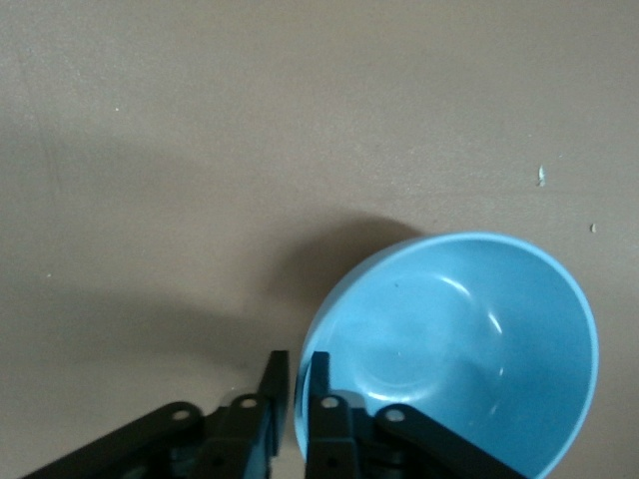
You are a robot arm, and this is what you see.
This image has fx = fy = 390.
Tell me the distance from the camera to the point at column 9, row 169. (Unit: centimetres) approximately 15.1 cm
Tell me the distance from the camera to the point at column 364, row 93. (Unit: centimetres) approximately 17.3 cm
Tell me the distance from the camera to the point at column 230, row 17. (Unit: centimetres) approximately 15.7 cm
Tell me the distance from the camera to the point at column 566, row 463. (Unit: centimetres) approximately 24.2 cm
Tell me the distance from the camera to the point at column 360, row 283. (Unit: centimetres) approximately 15.4 cm
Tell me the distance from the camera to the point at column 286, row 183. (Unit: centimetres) approximately 17.4 cm
